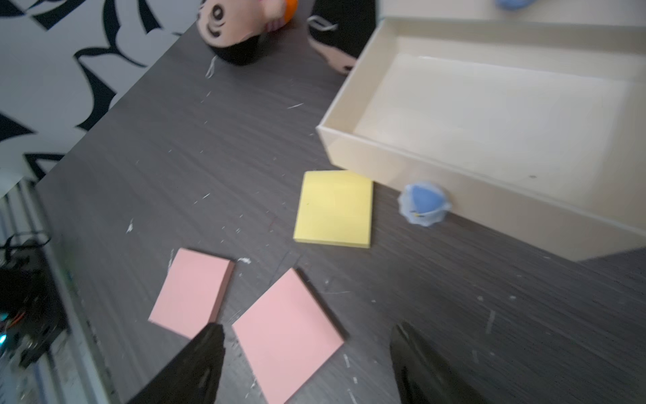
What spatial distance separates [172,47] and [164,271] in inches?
21.45

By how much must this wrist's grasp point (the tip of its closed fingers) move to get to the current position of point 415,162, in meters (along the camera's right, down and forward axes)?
(0.068, -0.076, 0.055)

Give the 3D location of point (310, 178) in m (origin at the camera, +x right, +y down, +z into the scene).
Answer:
(-0.002, -0.027, 0.260)

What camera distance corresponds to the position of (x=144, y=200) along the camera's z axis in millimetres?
352

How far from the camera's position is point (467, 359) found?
16.6 centimetres

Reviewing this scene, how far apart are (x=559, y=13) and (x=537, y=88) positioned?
0.177ft

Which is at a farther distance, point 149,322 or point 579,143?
point 149,322

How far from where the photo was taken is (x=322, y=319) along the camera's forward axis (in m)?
0.198

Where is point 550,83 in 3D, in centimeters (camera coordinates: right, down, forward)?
(18.9, -8.9, 17.9)

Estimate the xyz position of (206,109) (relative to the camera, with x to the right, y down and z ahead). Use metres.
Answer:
(-0.188, -0.156, 0.401)

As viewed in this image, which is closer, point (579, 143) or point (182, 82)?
point (579, 143)

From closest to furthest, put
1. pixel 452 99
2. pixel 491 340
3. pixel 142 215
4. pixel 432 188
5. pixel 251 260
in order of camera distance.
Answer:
1. pixel 432 188
2. pixel 491 340
3. pixel 452 99
4. pixel 251 260
5. pixel 142 215

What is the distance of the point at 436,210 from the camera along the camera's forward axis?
13.9cm

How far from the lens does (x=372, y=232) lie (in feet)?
0.737

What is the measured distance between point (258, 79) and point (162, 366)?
0.394 meters

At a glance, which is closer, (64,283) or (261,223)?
(261,223)

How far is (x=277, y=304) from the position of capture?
0.215 meters

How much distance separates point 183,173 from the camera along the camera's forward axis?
348 mm

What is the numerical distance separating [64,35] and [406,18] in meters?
0.673

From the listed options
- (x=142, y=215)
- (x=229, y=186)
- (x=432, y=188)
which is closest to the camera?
(x=432, y=188)

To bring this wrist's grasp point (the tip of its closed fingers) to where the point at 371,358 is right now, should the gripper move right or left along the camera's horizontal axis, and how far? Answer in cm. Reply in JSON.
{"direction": "right", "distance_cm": 4.8}

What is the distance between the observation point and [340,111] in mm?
187

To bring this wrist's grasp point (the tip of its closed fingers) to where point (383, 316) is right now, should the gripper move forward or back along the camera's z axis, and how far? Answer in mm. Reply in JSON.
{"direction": "forward", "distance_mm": 98}

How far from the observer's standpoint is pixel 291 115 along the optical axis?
329 millimetres

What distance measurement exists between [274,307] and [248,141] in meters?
0.221

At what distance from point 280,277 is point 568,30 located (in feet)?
0.946

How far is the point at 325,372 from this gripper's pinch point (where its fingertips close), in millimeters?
125
